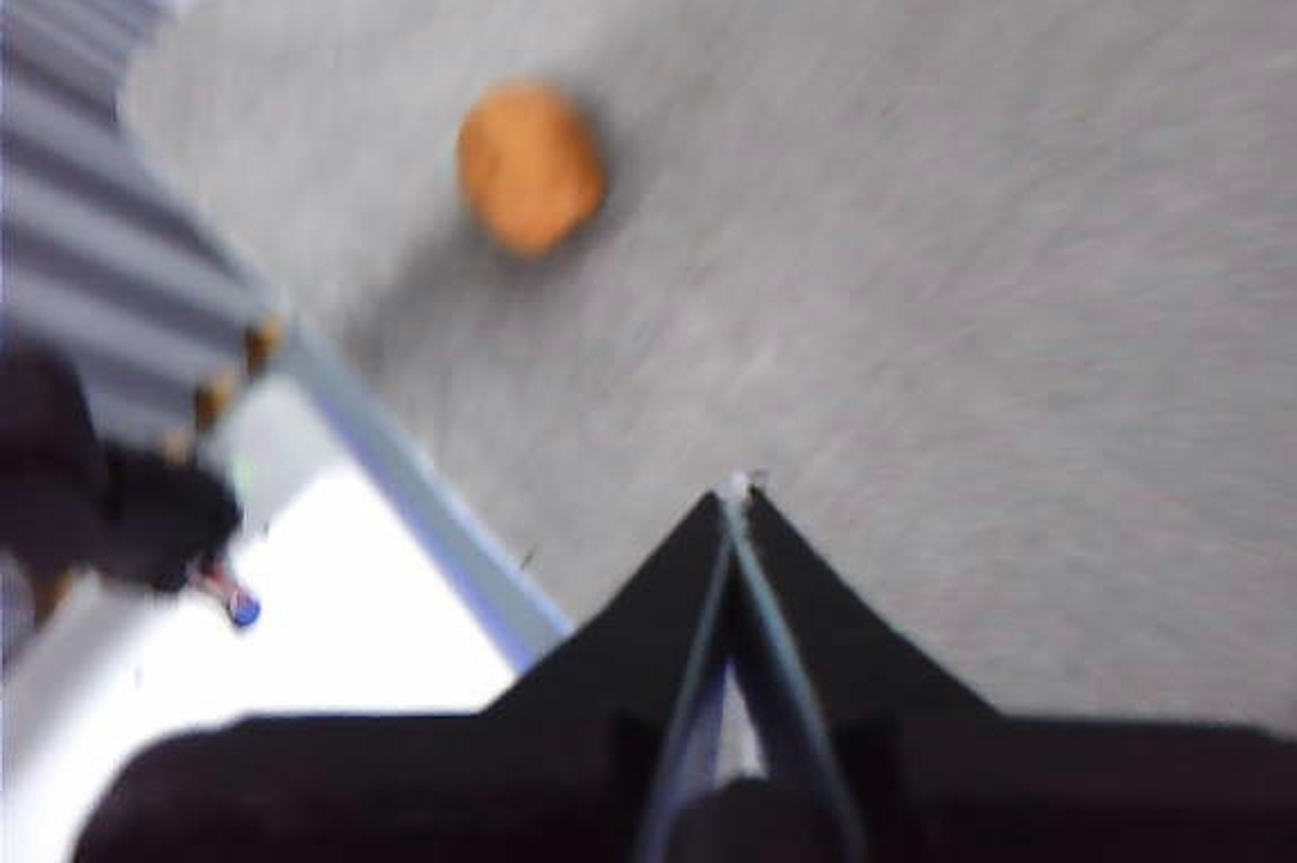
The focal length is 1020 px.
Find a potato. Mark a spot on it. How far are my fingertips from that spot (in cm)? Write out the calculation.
Where the fingertips would meet: at (740, 513), depth: about 13.4 cm
Potato: at (532, 168), depth: about 45.8 cm
Forward = object depth - fingertip depth = 45.8 - 13.4 = 32.4 cm
Right of the fingertips: about -9.4 cm
Down from the fingertips: about -9.3 cm
Total distance = sqrt(forward^2 + right^2 + down^2) = sqrt(32.4^2 + (-9.4)^2 + (-9.3)^2) = 35.0 cm
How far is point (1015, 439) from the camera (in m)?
0.356
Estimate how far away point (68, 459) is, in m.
0.383
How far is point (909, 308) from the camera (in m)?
0.395
